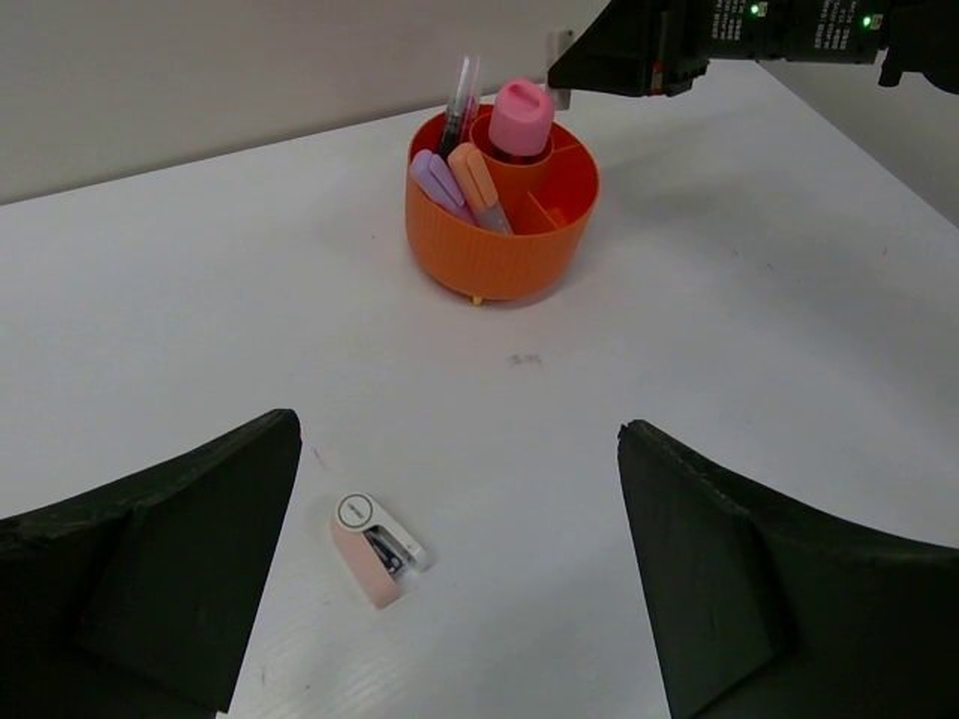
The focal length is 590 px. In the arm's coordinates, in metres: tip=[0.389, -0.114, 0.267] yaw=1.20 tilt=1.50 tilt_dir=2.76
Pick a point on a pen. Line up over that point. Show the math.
Pen: at (468, 165)
Going straight down, the gripper lands at: (408, 629)
Offset right in the picture ≈ 0.013 m
Offset up in the picture ≈ 0.266 m
Picture right, in the arm's axes = (cos(yaw), sin(yaw)) = (cos(1.20), sin(1.20)) = (0.362, 0.932)
Picture up, in the arm's axes = (-sin(yaw), cos(yaw)) = (-0.932, 0.362)
Move = offset right × picture right + offset up × picture up = 0.013 × (0.362, 0.932) + 0.266 × (-0.932, 0.362) = (-0.243, 0.108) m
New position = tip + move = (0.389, -0.114) + (-0.243, 0.108) = (0.146, -0.006) m
Distance to move = √((-0.243)² + 0.108²) = 0.266 m
Lined up before moving (within 0.02 m)? 0.266 ≥ 0.02, so no
